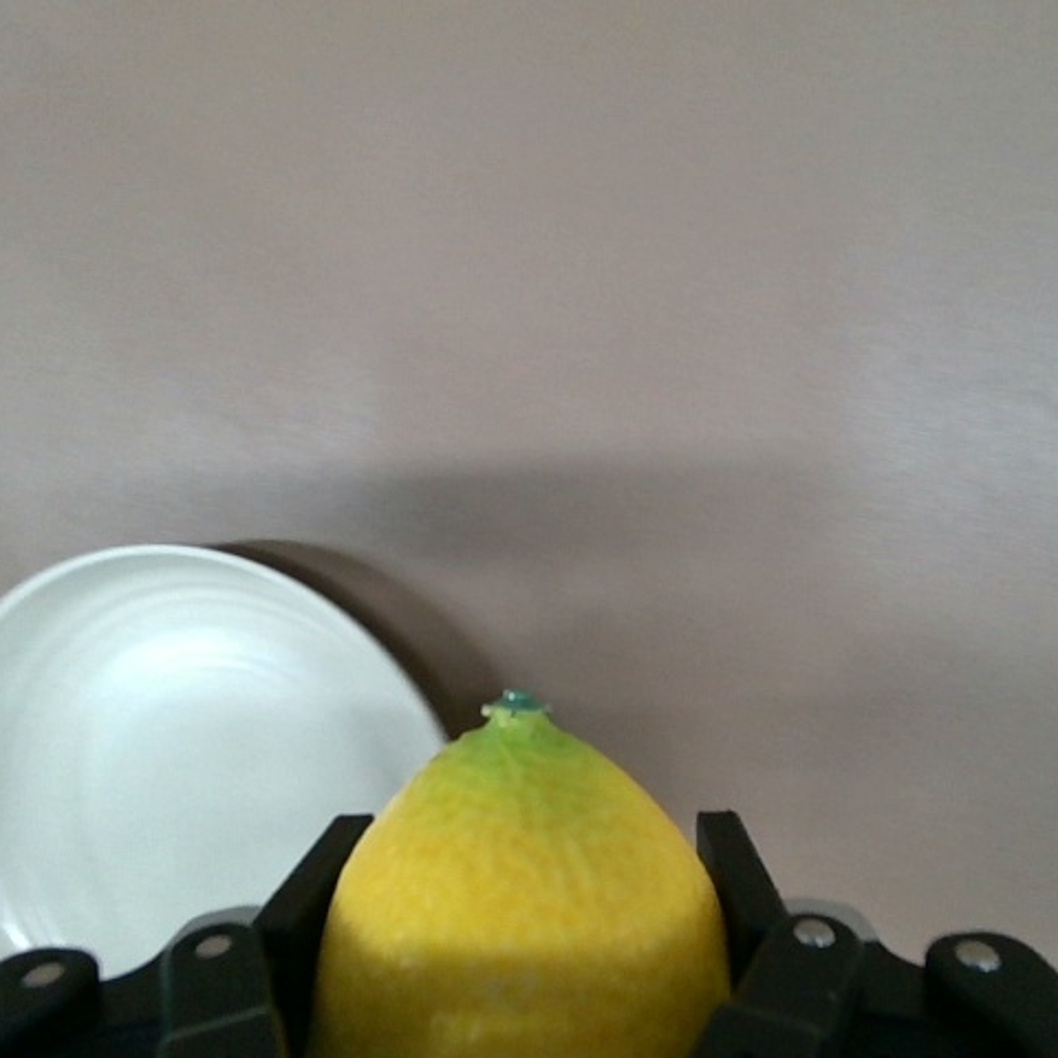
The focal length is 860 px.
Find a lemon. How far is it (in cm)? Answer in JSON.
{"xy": [523, 913], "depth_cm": 10.4}
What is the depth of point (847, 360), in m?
0.237
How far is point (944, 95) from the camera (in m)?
0.227
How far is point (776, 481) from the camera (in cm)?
24.4
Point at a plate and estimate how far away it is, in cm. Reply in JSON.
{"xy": [144, 732], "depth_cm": 28.2}
